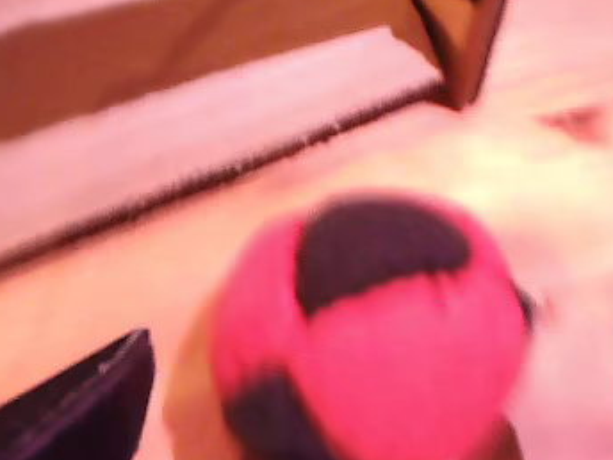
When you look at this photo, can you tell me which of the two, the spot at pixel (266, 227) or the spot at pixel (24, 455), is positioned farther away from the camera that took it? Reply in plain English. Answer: Of the spot at pixel (266, 227) and the spot at pixel (24, 455), the one farther from the camera is the spot at pixel (266, 227).
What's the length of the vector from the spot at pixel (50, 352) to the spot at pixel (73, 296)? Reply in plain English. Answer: From the spot at pixel (50, 352) to the spot at pixel (73, 296) it is 12 mm.
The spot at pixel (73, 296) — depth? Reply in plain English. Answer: From the lens, the spot at pixel (73, 296) is about 173 mm away.
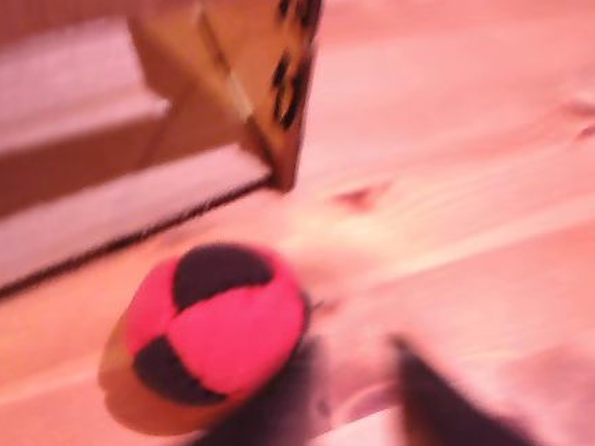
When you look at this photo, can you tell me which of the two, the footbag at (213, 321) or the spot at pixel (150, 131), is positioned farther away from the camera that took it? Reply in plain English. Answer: Of the footbag at (213, 321) and the spot at pixel (150, 131), the one farther from the camera is the spot at pixel (150, 131).
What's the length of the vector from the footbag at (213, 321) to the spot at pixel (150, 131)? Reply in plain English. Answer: From the footbag at (213, 321) to the spot at pixel (150, 131) it is 101 mm.
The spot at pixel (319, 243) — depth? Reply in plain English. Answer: From the lens, the spot at pixel (319, 243) is about 249 mm away.
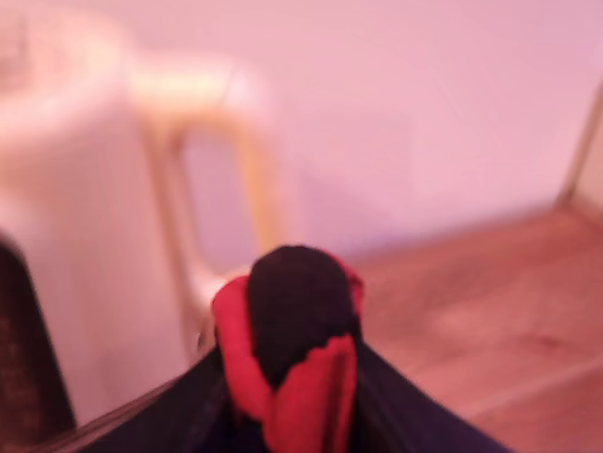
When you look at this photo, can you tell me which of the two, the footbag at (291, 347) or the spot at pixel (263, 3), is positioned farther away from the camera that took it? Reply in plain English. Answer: Of the footbag at (291, 347) and the spot at pixel (263, 3), the one farther from the camera is the spot at pixel (263, 3).
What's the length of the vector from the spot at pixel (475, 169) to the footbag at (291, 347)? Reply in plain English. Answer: From the spot at pixel (475, 169) to the footbag at (291, 347) it is 494 mm.
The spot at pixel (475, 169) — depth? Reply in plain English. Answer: From the lens, the spot at pixel (475, 169) is about 556 mm away.
